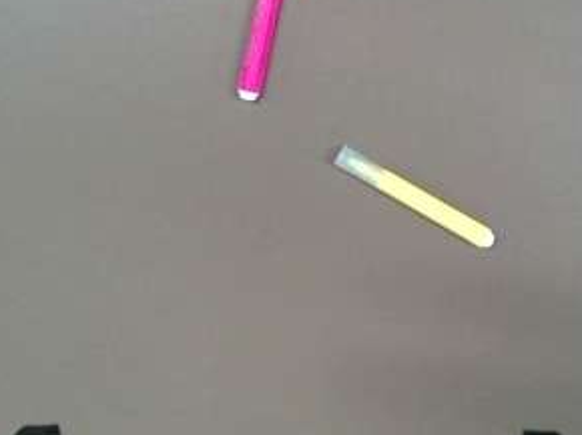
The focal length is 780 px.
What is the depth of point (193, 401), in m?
0.595
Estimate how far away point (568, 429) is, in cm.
61.3
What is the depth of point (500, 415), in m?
0.609
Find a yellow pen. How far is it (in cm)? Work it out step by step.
Location: (354, 163)
Edge pixels: (339, 155), (492, 242)
Span in pixels = √((492 - 339)² + (242 - 155)²) = 176 px
Physical span ≈ 13.3 cm
Distance from the camera = focal length · physical span / span in pixels = 780 · 13.3 / 176 = 58.9 cm
